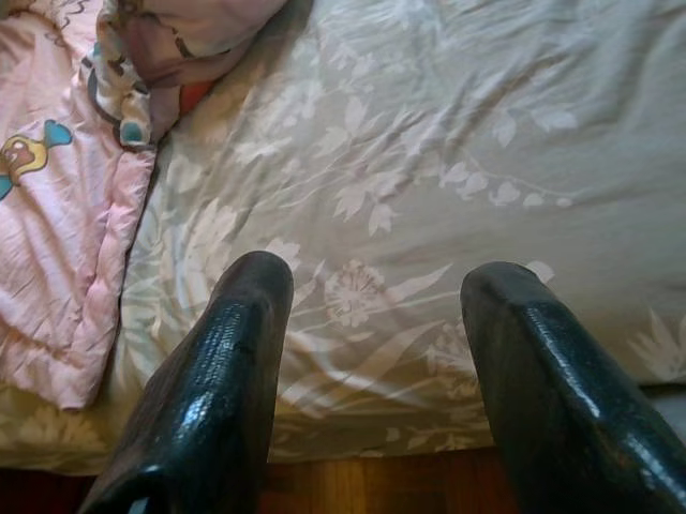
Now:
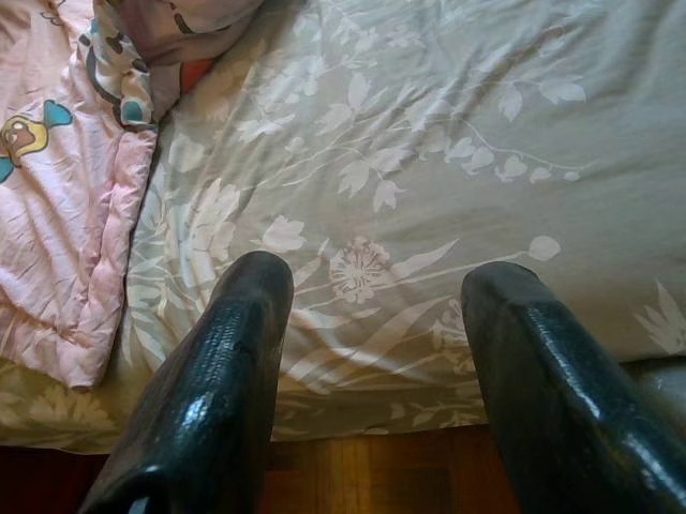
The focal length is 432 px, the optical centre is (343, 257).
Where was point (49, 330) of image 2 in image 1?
[42, 350]
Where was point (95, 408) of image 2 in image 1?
[86, 429]
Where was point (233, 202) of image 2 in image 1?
[229, 223]
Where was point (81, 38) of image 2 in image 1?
[84, 60]
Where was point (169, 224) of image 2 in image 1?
[166, 244]
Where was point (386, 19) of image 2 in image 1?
[383, 46]
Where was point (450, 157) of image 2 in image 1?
[445, 182]
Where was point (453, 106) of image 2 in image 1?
[448, 132]
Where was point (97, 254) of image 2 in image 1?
[92, 273]
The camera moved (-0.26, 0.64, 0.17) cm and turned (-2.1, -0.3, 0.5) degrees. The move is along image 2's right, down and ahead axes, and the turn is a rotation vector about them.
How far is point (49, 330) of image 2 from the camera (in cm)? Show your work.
In image 1: (42, 350)
Lens distortion: small
Without the rotation = (42, 350) rotated by (2.1, 0.3, -0.5) degrees = (48, 336)
Shift in y = 336 - 330 = 6 px, too small to triangulate
Depth by eye: about 43.6 cm
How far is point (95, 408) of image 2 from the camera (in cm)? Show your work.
In image 1: (86, 429)
Lens distortion: small
Without the rotation = (86, 429) rotated by (2.1, 0.3, -0.5) degrees = (94, 413)
Shift in y = 413 - 408 = 5 px, too small to triangulate
Depth by eye: about 43.9 cm
